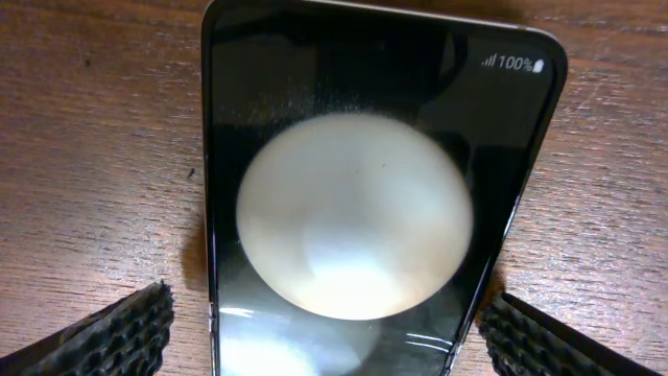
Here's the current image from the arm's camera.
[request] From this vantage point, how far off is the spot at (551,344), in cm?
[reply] 7.2 cm
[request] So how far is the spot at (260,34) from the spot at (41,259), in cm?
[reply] 9.9 cm
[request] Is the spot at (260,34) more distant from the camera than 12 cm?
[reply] Nope
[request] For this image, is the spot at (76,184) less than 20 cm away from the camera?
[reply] Yep
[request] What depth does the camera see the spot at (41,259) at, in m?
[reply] 0.103 m
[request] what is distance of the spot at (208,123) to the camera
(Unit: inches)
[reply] 3.0 in
